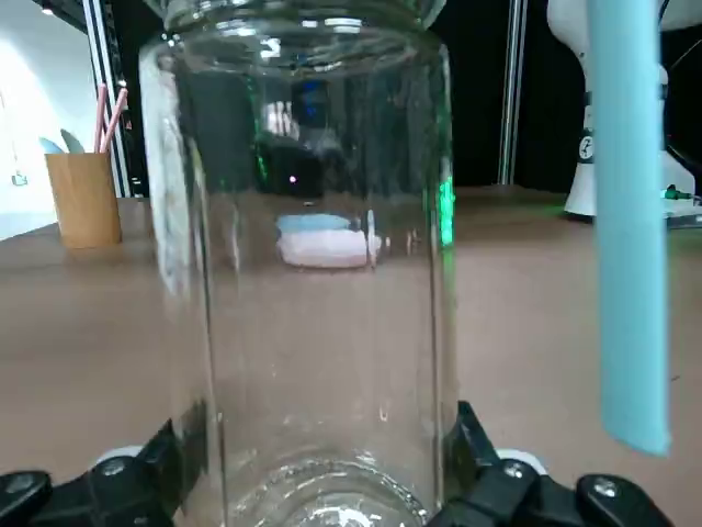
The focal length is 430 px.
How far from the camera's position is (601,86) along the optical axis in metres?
0.10

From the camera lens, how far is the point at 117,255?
0.56m

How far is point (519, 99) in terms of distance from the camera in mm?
1254

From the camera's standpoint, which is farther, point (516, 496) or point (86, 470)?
point (86, 470)

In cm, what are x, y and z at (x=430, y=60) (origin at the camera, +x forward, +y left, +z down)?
(10.4, -1.9, -5.1)

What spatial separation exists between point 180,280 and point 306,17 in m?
0.07

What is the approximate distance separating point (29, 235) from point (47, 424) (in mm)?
665

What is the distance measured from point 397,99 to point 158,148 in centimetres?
6.0

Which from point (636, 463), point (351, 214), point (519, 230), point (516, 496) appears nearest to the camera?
point (516, 496)

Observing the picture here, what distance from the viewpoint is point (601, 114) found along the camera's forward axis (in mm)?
106

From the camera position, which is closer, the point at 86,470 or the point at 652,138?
the point at 652,138

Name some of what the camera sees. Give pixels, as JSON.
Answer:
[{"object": "clear glass jar", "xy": [313, 275]}]

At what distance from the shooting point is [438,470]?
0.13 m

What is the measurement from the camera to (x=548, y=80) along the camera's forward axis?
3.699 ft

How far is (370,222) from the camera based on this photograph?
0.358 feet

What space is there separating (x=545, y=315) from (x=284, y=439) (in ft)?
0.91

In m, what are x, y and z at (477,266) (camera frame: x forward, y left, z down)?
(0.472, -0.138, -0.004)

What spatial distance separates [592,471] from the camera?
174mm
